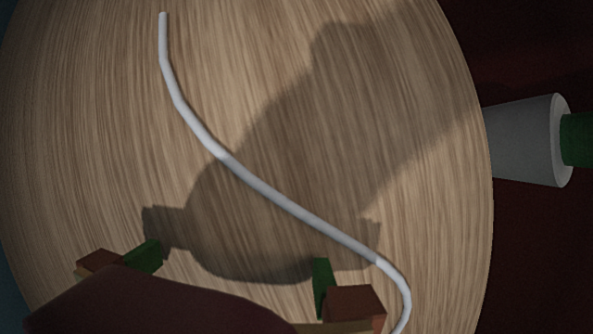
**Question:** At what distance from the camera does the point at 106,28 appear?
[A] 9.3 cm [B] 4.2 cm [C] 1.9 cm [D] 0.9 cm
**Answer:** A

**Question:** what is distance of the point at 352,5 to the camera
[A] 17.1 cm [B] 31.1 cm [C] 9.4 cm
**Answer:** C

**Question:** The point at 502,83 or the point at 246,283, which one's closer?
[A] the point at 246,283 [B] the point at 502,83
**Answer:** A

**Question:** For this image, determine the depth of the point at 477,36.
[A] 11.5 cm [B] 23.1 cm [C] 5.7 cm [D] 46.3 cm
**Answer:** B

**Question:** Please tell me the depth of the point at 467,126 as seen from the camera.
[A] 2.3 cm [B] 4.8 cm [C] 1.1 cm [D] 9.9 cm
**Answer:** D

